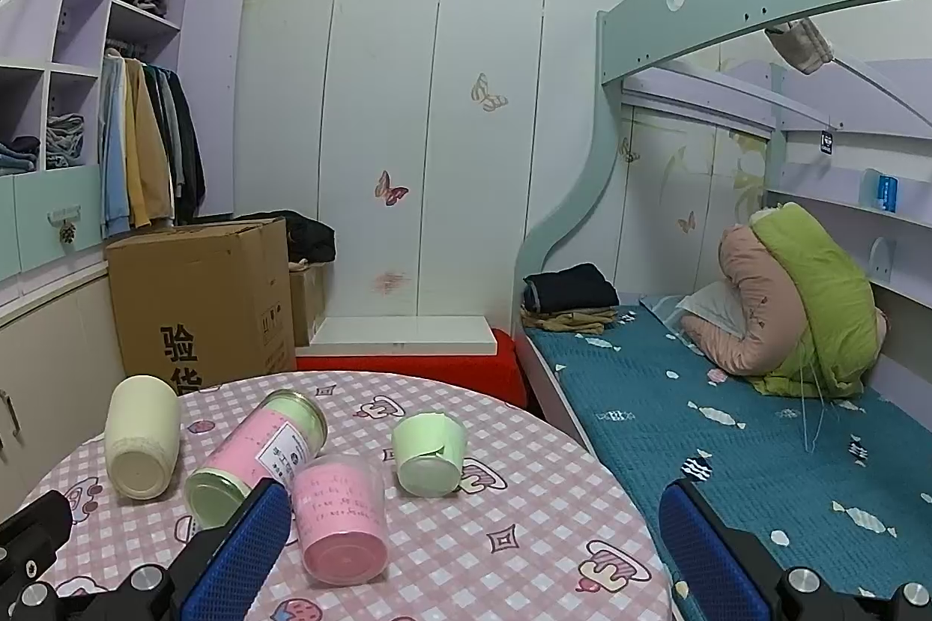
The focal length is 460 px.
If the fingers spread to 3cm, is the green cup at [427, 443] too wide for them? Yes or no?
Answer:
yes
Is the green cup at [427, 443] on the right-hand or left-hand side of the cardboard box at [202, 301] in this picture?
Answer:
right
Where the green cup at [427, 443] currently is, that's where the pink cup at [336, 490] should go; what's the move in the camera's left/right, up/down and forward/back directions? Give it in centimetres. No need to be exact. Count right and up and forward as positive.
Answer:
(5, 2, 7)
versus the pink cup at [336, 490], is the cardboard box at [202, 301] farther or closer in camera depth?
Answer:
farther
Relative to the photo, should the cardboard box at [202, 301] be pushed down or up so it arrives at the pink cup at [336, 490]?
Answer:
down
